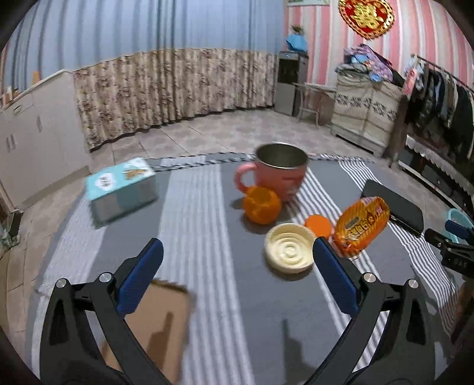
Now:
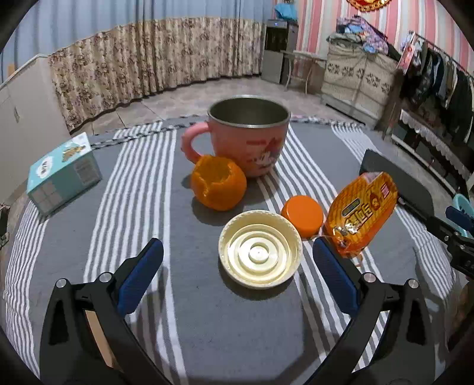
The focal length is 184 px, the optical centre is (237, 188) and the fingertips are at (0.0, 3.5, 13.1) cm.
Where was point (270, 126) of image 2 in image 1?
[298, 167]
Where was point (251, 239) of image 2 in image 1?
[285, 242]
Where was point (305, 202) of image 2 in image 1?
[319, 219]
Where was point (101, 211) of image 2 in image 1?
[164, 222]
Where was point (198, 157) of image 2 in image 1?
[246, 187]
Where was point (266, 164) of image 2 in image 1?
[293, 193]
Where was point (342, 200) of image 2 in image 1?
[346, 217]
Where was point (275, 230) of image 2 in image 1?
[301, 237]
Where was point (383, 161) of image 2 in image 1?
[381, 188]
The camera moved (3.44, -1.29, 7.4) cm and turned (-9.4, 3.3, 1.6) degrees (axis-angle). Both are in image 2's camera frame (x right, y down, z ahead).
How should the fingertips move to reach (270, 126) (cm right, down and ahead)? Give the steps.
Same point in image 1: (298, 167)
Lens distortion: too large to triangulate
Depth ≈ 14.0 cm
Right of the camera ≈ 2.7 cm
Down from the camera ≈ -5.0 cm
From the fingertips = (right, down, depth) − fingertips = (2.7, -5.0, 14.0) − (0.0, 3.5, 13.1) = (2.7, -8.5, 0.9) cm
Between the fingers? no
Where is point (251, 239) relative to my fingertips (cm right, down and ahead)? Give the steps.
Same point in image 1: (285, 242)
Lens distortion: small
Without the rotation = (285, 242) rotated by (9.4, -3.3, -1.6) degrees = (273, 209)
Parallax in y = 209 − 239 = -30 px
Pixels from centre = 209 − 188 = 21 px
Depth = (focal length × move down − pixels from centre × move ahead) / parallax = (184 × (-1.29) − 21 × 7.4) / (-30) = (-237.36 − 155.4) / (-30) = -392.76 / (-30) = 13.1 cm
Right of the camera ≈ 1.0 cm
Down from the camera ≈ 3.8 cm
From the fingertips = (right, down, depth) − fingertips = (1.0, 3.8, 13.1) − (0.0, 3.5, 13.1) = (1.0, 0.3, 0.0) cm
Between the fingers? yes
